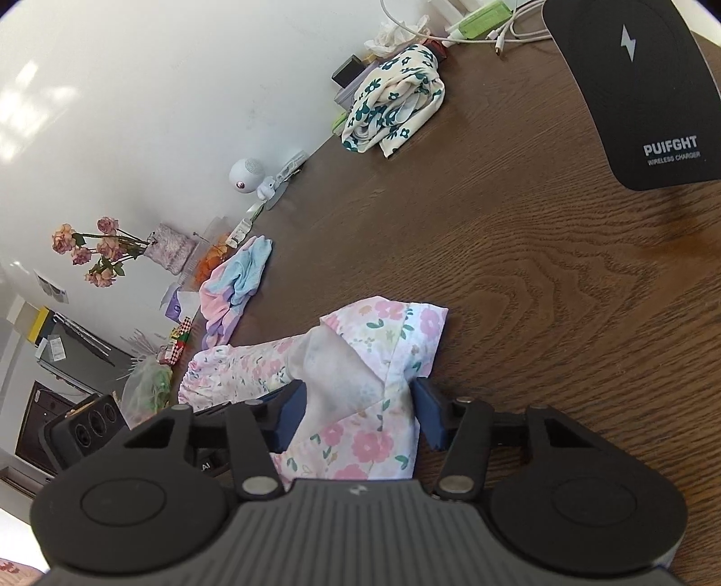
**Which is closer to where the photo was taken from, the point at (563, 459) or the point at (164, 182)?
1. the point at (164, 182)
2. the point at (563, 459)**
2

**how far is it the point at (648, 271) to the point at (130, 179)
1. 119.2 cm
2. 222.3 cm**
1

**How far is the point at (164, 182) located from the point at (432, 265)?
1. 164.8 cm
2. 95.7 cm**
2

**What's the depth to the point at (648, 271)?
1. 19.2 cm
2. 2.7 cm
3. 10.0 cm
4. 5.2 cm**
3

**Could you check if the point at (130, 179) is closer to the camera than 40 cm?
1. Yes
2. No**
2

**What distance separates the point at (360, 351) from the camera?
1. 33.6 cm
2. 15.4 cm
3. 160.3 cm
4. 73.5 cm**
2

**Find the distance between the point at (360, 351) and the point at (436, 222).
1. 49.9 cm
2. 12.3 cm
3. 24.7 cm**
2

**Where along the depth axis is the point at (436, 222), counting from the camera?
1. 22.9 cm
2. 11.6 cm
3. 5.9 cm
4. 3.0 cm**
1

